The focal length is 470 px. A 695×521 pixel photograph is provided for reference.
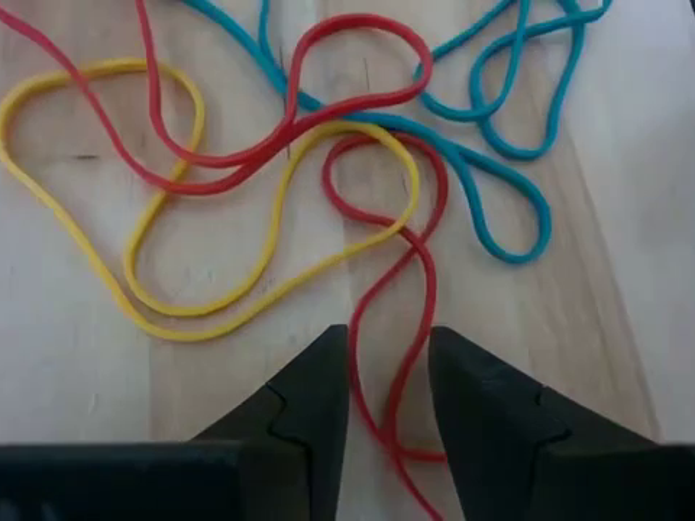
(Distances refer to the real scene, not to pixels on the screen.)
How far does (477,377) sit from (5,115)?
116mm

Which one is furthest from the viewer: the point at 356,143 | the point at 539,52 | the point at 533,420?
the point at 539,52

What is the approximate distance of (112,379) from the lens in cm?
9.8

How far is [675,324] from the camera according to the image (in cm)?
13.2

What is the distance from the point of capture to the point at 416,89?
12.2 centimetres

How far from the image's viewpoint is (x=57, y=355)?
0.319ft

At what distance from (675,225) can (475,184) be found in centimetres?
6.6

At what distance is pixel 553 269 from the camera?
0.419 feet

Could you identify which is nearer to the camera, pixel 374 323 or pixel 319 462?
pixel 319 462

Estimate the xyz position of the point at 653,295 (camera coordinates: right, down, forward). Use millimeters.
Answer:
(87, 10, 133)

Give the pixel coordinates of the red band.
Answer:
(378, 398)

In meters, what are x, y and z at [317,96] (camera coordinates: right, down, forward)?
(-0.008, -0.044, 0.125)

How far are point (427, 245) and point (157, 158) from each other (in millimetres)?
70

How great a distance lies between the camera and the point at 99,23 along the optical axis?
4.61 inches

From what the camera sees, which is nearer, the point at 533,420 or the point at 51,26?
the point at 533,420

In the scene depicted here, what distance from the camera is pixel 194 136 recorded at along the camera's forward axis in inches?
4.46

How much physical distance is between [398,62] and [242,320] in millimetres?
84

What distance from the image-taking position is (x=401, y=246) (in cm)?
12.0
